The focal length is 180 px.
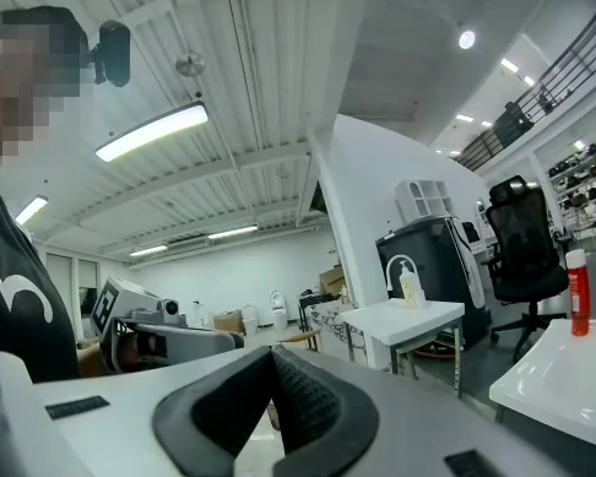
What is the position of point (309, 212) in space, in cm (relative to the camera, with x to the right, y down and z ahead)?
(28.8, -62.6, 450.6)

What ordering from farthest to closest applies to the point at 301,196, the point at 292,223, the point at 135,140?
1. the point at 292,223
2. the point at 301,196
3. the point at 135,140

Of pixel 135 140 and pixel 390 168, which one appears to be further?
pixel 390 168

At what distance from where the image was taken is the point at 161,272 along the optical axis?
418.2 centimetres

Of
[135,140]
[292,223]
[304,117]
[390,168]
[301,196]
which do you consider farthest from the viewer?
[292,223]

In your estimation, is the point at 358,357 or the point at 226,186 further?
the point at 226,186

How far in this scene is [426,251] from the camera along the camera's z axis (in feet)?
4.104

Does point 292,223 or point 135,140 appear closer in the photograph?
point 135,140

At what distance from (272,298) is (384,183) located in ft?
11.492

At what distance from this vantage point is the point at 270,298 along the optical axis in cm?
443.6

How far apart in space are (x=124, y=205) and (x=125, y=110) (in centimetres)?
158.3

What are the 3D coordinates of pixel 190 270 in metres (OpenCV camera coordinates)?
(-2.837, 0.822, 4.342)

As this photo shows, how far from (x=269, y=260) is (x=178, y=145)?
3415mm

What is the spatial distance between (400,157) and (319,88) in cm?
219.3

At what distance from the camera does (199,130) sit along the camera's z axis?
1787 millimetres

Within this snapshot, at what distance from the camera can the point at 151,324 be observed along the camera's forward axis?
0.145 meters

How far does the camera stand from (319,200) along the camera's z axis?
4.127 meters

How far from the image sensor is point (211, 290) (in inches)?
168.60

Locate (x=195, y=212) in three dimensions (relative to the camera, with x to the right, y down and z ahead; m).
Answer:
(-2.115, -0.573, 3.491)

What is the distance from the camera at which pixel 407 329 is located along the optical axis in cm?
70.9

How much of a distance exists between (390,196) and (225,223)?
327.4 centimetres

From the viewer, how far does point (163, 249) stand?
12.735 feet

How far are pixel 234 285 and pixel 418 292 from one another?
13.823ft
